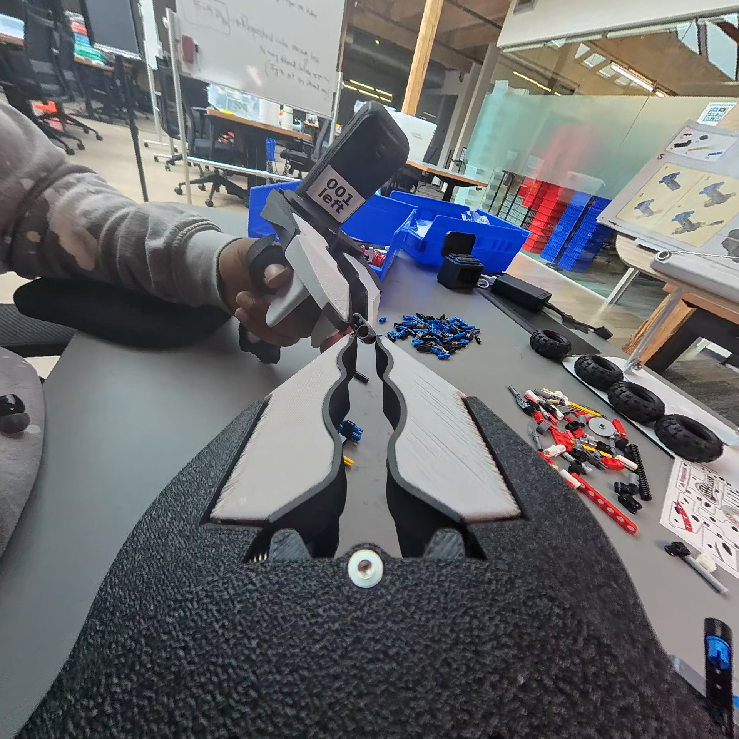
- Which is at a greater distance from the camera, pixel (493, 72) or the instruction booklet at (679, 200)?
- Pixel (493, 72)
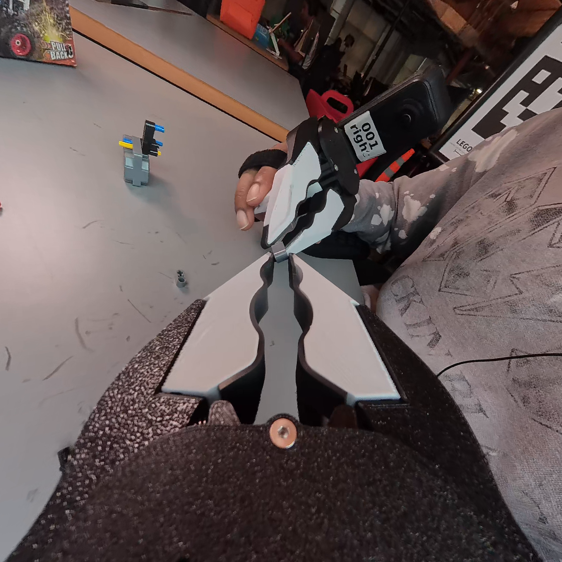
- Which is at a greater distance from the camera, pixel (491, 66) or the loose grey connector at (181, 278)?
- Pixel (491, 66)
